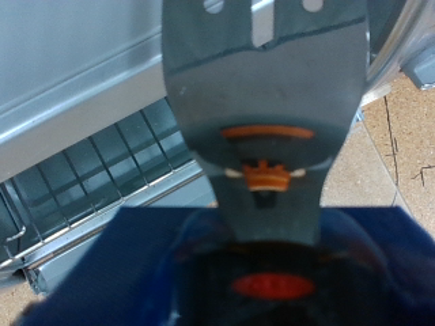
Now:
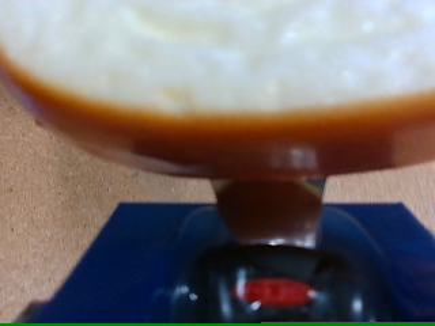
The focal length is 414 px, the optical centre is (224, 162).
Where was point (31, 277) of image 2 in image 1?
out of view
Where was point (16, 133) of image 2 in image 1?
out of view
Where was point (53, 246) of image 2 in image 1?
out of view
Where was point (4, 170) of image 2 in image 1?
out of view
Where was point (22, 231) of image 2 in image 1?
out of view
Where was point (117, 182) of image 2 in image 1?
out of view
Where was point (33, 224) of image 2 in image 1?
out of view
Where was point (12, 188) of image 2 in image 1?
out of view
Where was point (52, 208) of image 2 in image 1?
out of view
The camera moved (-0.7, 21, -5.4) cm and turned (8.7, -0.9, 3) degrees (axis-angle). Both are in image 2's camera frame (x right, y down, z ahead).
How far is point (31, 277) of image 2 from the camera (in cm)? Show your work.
Same point in image 1: out of view, so can't triangulate
Depth by eye: about 37.9 cm
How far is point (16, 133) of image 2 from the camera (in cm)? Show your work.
Same point in image 1: out of view, so can't triangulate
Depth by eye: about 41.5 cm
